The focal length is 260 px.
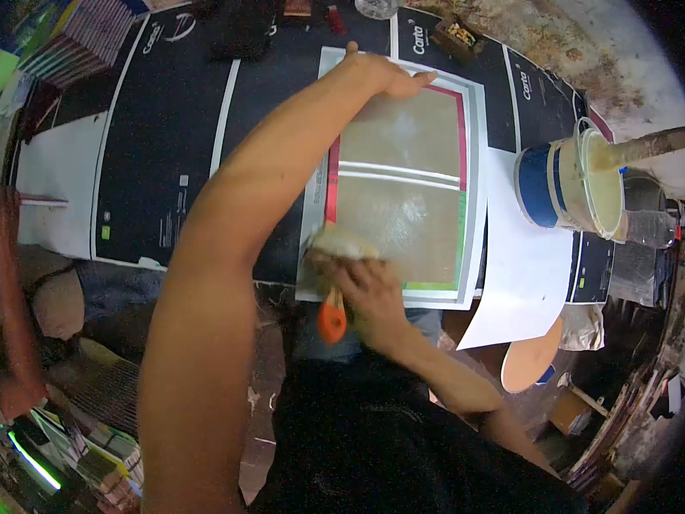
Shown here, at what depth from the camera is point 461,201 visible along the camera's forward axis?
0.41 meters

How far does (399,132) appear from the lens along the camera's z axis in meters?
0.38

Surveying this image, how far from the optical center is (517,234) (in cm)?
44.7

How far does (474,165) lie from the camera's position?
41.6 cm

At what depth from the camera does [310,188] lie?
1.292 feet

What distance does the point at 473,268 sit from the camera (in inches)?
17.41

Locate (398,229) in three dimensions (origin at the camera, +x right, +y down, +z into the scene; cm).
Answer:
(8.7, -4.2, 39.9)

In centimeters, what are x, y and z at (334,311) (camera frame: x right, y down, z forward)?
(-0.7, 5.2, 24.8)

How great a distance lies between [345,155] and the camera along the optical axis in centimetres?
37.9

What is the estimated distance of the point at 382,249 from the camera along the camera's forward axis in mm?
399

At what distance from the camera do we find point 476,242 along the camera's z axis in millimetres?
436

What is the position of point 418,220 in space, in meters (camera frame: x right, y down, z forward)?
(0.122, -0.057, 0.402)
